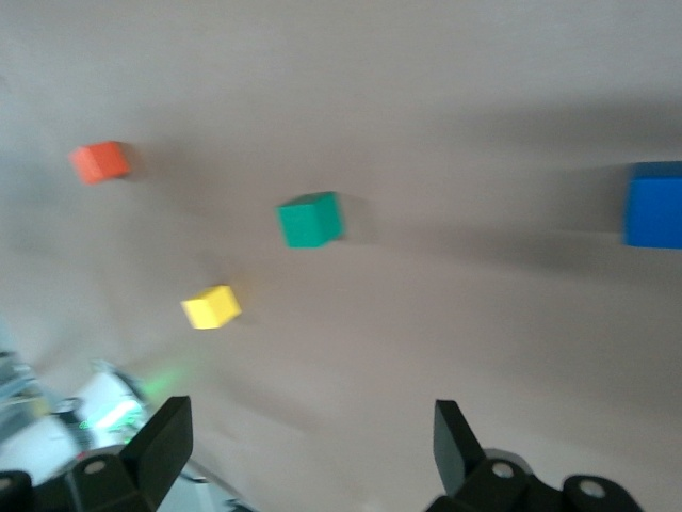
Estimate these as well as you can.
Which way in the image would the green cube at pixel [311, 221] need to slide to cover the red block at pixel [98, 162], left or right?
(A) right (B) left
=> B
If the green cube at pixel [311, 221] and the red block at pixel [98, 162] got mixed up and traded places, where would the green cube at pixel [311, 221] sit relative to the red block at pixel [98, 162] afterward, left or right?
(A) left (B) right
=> A
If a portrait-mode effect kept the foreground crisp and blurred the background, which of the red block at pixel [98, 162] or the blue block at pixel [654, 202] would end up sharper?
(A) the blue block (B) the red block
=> A
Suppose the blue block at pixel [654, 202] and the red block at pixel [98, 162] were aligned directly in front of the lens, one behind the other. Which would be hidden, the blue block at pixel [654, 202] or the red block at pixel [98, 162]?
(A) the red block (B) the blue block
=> A
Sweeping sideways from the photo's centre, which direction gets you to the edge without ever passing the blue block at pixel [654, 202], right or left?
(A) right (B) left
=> B
